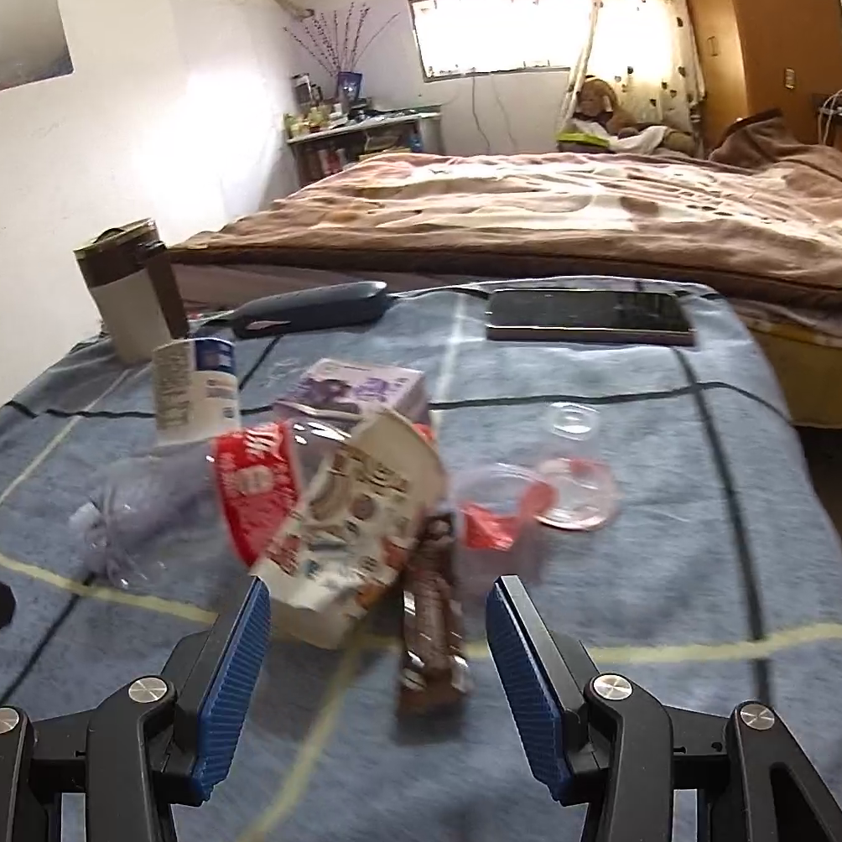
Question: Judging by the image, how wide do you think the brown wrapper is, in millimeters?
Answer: approximately 21 mm

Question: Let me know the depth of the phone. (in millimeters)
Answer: approximately 349 mm

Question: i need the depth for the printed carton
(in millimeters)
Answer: approximately 176 mm

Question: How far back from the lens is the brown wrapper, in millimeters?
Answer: approximately 176 mm

